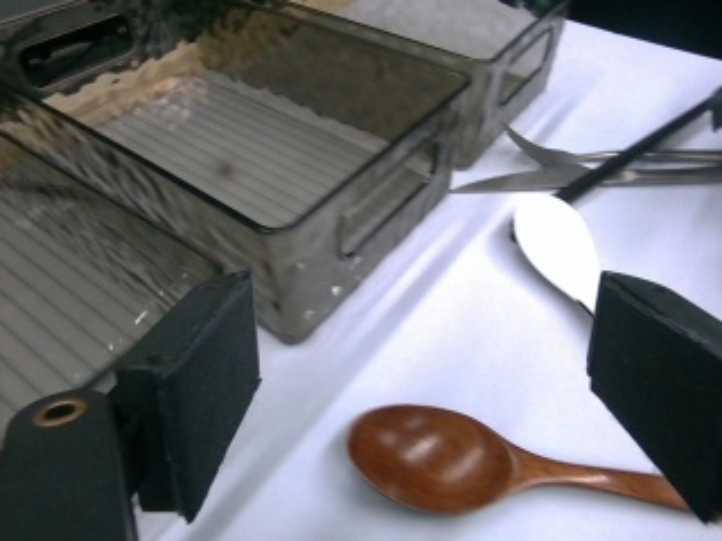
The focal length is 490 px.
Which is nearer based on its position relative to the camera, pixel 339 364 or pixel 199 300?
pixel 199 300

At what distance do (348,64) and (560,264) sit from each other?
178mm

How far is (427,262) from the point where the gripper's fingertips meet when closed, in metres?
0.16

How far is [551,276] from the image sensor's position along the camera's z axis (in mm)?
250

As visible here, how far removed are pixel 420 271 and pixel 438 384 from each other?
2.67 inches

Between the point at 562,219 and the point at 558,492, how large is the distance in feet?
0.47

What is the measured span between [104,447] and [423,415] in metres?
0.15

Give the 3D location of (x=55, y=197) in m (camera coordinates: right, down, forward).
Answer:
(-0.140, -0.034, 0.230)

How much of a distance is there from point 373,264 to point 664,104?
294 millimetres

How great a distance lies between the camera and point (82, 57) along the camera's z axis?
13.47 inches

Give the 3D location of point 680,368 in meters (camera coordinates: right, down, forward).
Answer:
(0.049, 0.015, 0.073)

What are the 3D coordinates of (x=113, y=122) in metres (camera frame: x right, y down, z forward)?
(-0.178, -0.107, 0.360)

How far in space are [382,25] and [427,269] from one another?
302 mm

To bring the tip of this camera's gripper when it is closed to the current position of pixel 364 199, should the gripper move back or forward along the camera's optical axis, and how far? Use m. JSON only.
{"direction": "forward", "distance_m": 0.103}

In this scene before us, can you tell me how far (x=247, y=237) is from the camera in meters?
0.19

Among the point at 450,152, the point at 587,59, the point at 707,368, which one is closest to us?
the point at 707,368

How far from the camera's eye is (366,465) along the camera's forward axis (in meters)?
0.18

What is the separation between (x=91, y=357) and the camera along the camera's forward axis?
23.0 centimetres

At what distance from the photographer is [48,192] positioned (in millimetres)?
233

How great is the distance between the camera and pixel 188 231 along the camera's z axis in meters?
0.22

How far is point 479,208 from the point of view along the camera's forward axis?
30.0 centimetres

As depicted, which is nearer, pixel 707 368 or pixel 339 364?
pixel 707 368

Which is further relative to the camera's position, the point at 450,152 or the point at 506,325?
the point at 450,152

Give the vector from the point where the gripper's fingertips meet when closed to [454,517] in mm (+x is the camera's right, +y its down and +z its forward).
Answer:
(22, 87, 73)

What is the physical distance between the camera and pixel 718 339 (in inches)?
2.74

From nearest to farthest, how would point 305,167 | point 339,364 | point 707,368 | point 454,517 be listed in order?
1. point 707,368
2. point 454,517
3. point 339,364
4. point 305,167

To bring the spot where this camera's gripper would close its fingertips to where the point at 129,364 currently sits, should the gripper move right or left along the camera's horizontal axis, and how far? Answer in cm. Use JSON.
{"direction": "left", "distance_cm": 4.5}
